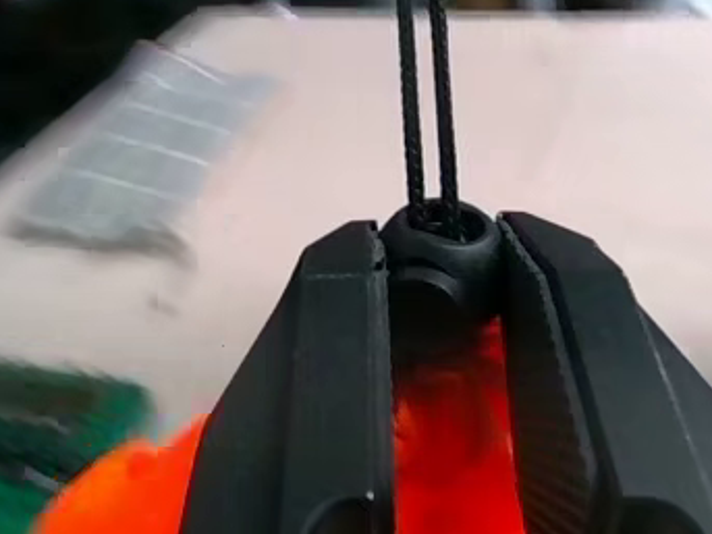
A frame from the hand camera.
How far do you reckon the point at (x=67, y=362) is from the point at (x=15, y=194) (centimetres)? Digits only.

19.9

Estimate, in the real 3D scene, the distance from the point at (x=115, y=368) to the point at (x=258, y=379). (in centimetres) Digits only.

38.5

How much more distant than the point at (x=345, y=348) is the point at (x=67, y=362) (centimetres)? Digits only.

37.5

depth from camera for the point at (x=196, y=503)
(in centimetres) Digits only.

6.4

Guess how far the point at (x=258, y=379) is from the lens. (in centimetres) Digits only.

7.5

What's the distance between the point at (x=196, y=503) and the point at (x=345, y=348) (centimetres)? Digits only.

1.8

